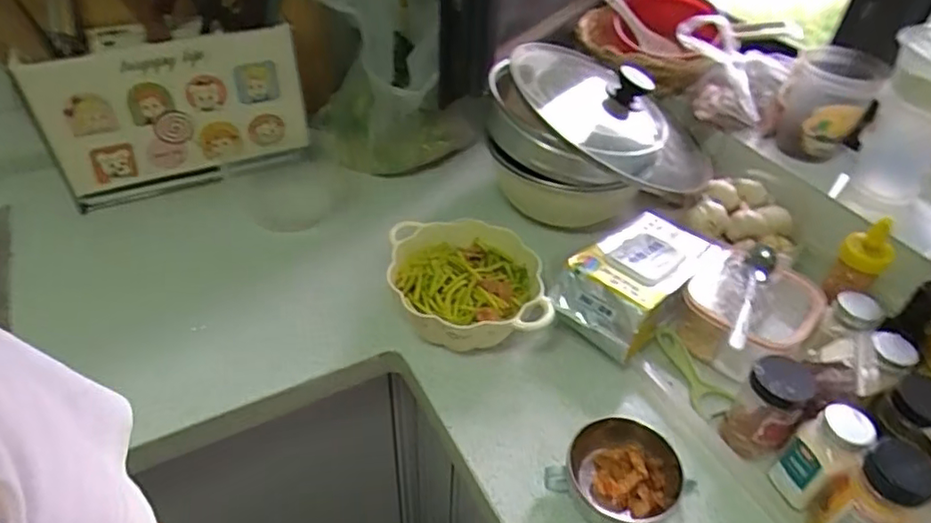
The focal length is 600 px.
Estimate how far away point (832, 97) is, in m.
0.82
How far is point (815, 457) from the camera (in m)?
0.56
